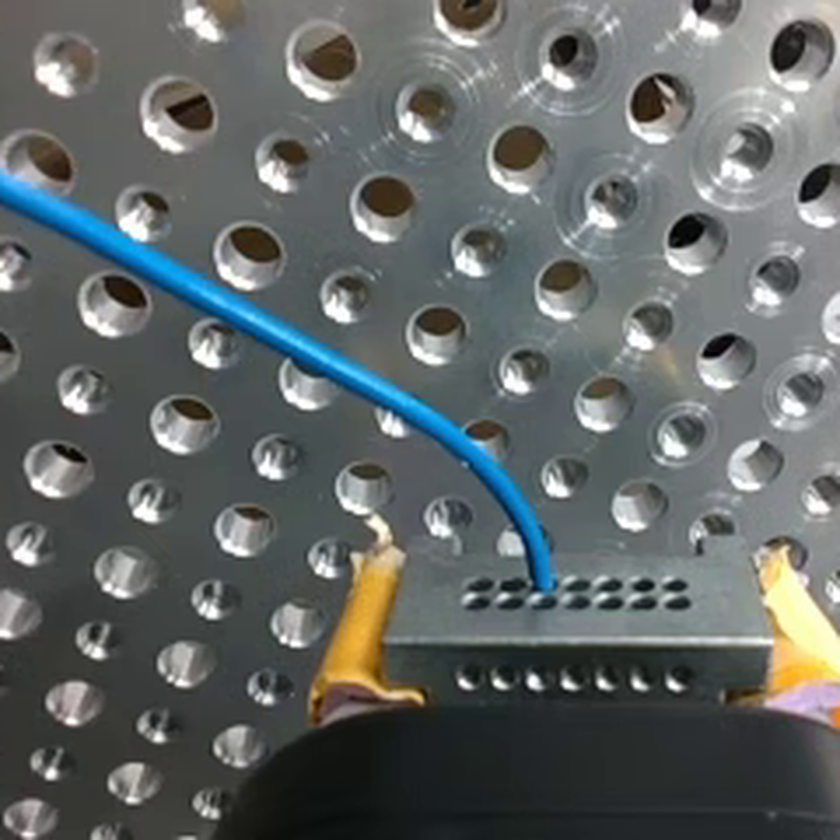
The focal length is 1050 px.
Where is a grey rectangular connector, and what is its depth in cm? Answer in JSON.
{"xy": [649, 628], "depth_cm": 11.1}
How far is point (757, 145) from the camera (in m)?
0.150
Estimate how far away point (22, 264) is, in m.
0.146
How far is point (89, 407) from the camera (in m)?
0.154
